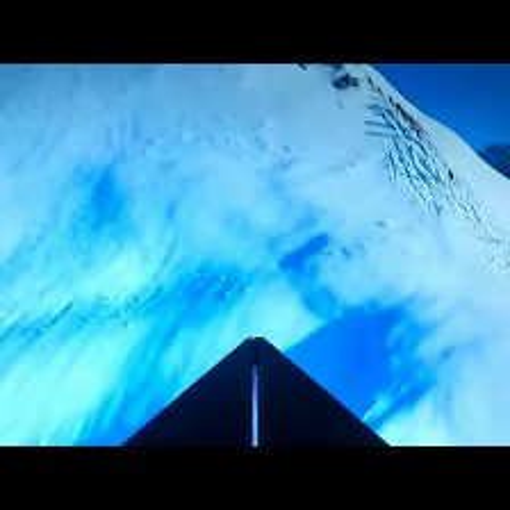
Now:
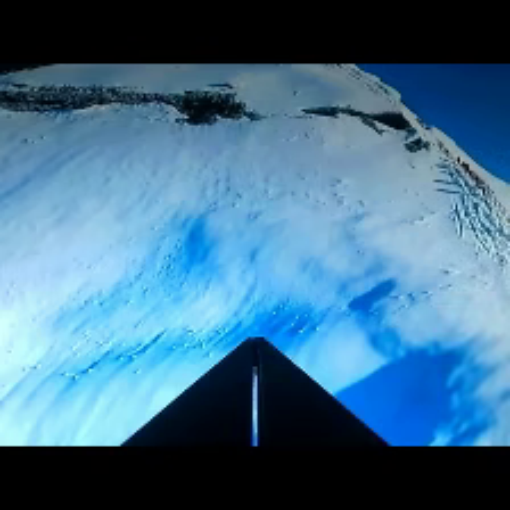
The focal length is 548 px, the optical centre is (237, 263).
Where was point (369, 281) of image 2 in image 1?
[300, 236]
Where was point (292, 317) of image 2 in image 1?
[218, 279]
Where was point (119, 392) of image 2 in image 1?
[30, 372]
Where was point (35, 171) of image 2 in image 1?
out of view
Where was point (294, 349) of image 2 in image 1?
[222, 313]
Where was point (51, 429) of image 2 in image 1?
out of view
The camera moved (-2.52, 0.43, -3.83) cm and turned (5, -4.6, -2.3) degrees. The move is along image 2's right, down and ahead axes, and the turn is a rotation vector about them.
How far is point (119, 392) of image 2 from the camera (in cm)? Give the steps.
Same point in image 1: (30, 372)
Lens distortion: small
With the camera's turn undone = (30, 372) rotated by (-5, 4.6, 2.3) degrees = (70, 411)
Parallax in x = 70 − 119 = -49 px
Pixels from centre = 70 − 237 = -167 px
Depth = (focal length × move right − pixels from centre × move ahead) ÷ parallax = (548 × (-2.52) − (-167) × (-3.83)) ÷ (-49) = (-1380.96 − 639.61) ÷ (-49) = -2020.57 ÷ (-49) = 41.2 cm
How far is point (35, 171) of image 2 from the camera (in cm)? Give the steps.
Same point in image 1: out of view, so can't triangulate
Depth by eye ≈ 48.8 cm
